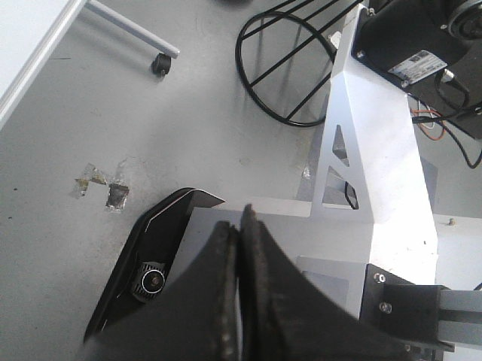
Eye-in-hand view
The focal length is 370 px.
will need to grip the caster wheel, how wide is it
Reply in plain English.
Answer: That'd be about 5.1 cm.
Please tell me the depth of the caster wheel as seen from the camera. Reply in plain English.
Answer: Its depth is about 102.4 cm.
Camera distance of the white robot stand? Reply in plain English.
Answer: 44.2 cm or so.
